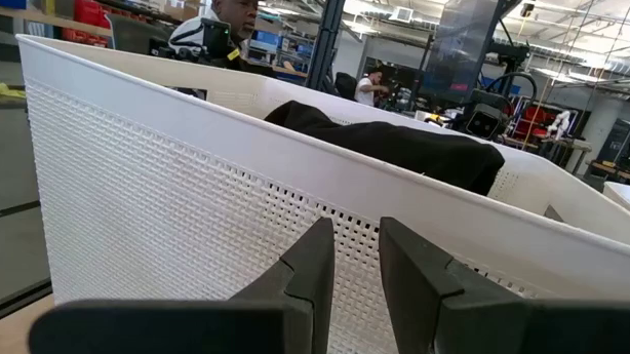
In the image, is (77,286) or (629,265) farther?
(77,286)

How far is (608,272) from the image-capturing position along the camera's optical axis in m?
0.102

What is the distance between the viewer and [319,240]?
86mm

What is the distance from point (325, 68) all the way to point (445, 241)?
0.677 metres

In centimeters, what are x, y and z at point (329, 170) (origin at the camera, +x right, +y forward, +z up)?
(0.6, 13.3, 0.2)

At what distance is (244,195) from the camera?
0.504 feet

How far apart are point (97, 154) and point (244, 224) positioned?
0.333 feet

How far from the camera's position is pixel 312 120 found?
11.89 inches

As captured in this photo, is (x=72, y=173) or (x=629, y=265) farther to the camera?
(x=72, y=173)

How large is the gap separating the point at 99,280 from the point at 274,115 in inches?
7.76

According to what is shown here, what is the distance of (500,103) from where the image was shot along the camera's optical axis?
1.911 feet

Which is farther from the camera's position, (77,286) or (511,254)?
(77,286)

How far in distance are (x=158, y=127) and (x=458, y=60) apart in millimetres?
1083

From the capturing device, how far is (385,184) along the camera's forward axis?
0.125m

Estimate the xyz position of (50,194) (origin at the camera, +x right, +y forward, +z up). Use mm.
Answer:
(-173, 219, -11)

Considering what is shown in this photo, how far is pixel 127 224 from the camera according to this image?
7.61 inches

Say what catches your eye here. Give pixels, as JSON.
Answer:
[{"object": "person", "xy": [199, 36]}]

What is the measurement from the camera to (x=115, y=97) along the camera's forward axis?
17.2 centimetres
